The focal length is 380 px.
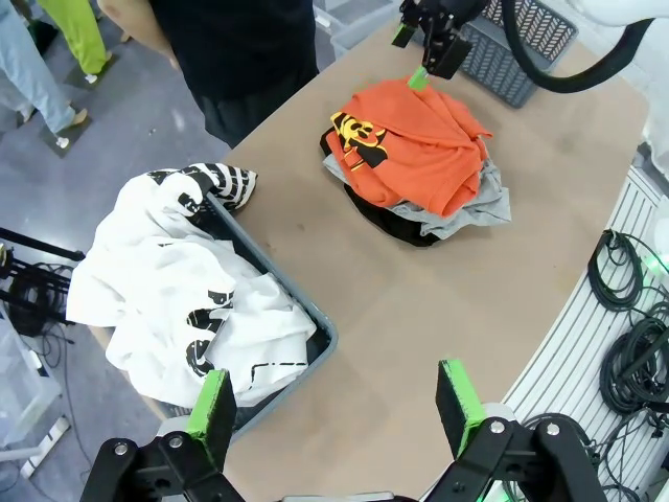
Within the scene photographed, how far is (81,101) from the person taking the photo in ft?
5.852

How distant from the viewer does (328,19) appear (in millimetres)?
1695

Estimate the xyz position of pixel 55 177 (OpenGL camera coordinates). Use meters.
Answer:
(-1.517, 0.407, -1.647)

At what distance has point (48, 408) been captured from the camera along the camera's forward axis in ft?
4.288

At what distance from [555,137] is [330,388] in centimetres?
60.6

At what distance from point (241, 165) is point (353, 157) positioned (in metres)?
0.203

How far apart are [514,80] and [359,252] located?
42.1 centimetres

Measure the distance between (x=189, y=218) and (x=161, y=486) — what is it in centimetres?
45.4

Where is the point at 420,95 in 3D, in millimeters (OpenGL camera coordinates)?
(130, 233, -521)

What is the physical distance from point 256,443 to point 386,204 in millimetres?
389

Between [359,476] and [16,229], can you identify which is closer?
[359,476]

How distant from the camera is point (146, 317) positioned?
0.397 metres

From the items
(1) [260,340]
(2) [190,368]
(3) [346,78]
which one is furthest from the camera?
(3) [346,78]

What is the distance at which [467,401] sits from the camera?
0.109 metres

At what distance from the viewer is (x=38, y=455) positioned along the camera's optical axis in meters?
1.177

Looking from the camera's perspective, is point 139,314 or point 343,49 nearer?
point 139,314

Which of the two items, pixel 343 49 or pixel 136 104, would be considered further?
pixel 136 104

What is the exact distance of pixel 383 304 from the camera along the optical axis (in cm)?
54.3

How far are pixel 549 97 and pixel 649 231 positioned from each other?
1.445 ft

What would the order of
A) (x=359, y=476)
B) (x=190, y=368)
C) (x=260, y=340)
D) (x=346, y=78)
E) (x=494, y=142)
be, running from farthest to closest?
1. (x=346, y=78)
2. (x=494, y=142)
3. (x=359, y=476)
4. (x=260, y=340)
5. (x=190, y=368)

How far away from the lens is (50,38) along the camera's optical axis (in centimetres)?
202.3

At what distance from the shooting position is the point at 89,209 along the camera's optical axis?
1578mm

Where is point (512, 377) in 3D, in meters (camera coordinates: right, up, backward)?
(0.271, -0.189, -0.506)
